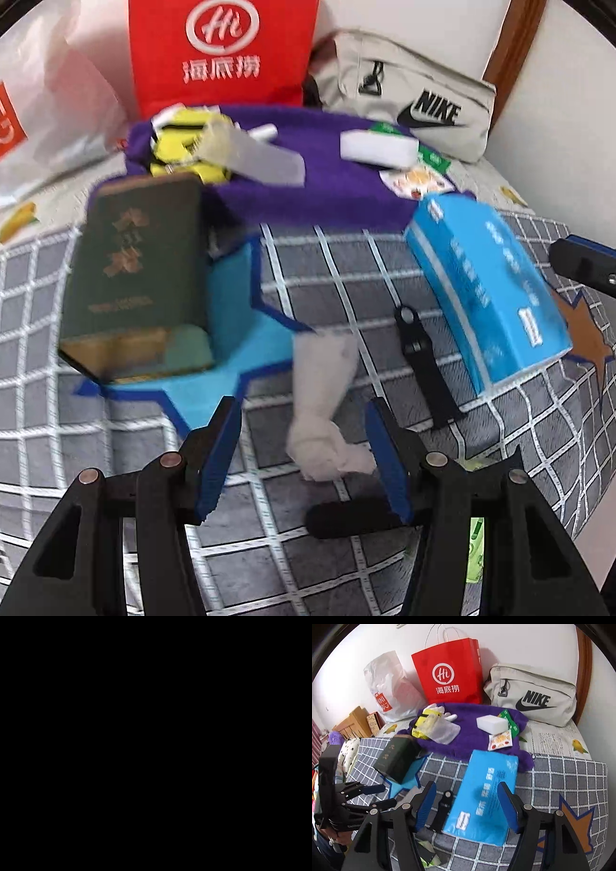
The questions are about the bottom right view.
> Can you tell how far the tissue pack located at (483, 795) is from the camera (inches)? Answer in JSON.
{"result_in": 6.4}
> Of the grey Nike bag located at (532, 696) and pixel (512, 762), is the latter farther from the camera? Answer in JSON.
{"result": false}
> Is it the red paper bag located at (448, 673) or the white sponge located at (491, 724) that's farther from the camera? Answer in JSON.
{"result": "red paper bag"}
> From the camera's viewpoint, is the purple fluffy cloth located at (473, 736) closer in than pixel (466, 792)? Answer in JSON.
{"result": false}
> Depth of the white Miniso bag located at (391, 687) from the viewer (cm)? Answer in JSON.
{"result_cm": 32.4}
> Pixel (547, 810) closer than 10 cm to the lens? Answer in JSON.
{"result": false}
